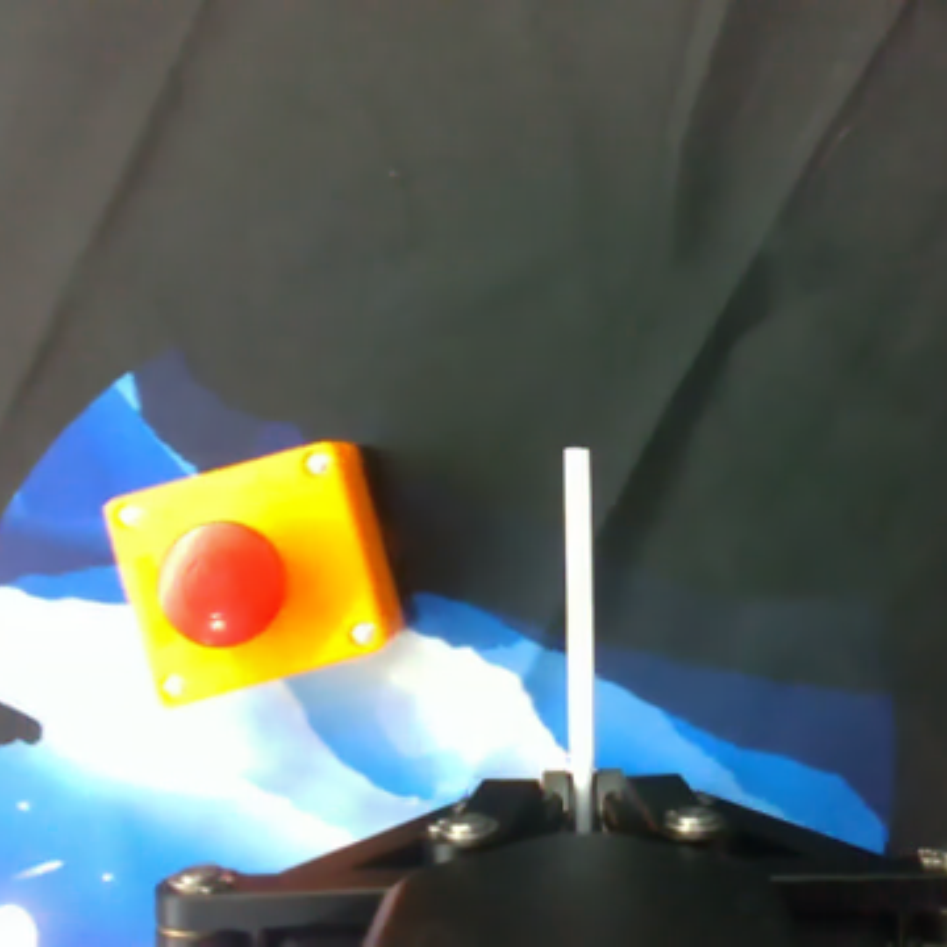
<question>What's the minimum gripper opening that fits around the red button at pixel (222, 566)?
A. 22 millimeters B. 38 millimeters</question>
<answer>B</answer>
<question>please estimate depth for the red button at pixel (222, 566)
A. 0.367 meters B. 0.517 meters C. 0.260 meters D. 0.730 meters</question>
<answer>A</answer>
